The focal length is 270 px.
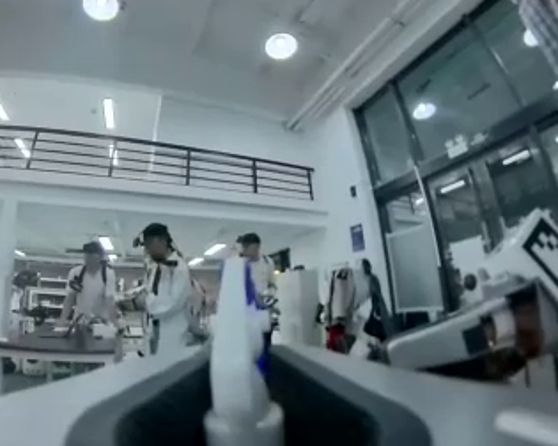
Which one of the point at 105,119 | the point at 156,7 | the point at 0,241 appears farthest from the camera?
the point at 105,119

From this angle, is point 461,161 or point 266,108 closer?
point 461,161

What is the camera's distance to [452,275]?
2.54m

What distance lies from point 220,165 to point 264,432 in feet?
10.40

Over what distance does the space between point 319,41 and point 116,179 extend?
280.5 cm

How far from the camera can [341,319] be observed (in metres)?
3.12

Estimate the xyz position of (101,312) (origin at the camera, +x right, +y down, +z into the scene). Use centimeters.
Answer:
(-122.3, 64.9, 157.0)

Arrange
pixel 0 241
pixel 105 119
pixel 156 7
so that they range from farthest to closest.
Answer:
1. pixel 105 119
2. pixel 156 7
3. pixel 0 241

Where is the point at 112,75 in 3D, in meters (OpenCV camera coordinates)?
(-1.725, -1.628, 2.297)

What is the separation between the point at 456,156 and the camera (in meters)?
2.51

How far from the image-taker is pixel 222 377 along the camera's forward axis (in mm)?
78

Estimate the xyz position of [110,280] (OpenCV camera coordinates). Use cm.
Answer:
(-121.5, 43.4, 168.6)

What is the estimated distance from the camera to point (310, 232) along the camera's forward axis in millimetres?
3694

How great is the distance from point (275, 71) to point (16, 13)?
313.3 centimetres

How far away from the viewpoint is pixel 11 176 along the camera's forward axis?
1.72m

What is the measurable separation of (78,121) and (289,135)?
292.6 centimetres

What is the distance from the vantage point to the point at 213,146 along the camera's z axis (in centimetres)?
309.2

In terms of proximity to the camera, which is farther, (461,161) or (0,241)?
(461,161)

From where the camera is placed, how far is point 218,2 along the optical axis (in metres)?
2.26

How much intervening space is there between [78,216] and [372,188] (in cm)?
332.5

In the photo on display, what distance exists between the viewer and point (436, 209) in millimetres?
2734

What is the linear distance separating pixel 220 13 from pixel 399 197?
9.367 ft
